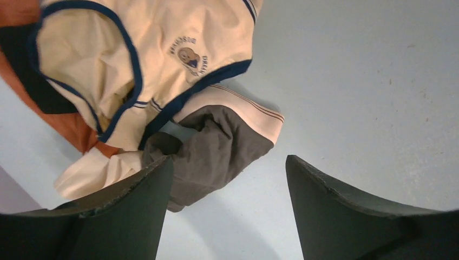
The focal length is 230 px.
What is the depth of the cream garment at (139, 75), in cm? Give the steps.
Real size: about 19.6 cm
Edge pixels: (43, 75), (236, 75)
Size in pixels = 236 - 43 = 193 px
Depth = focal length * real size / size in pixels = 230 * 19.6 / 193 = 23.4 cm
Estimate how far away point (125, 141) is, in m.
0.27
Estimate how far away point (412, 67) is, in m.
0.24
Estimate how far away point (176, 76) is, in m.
0.25
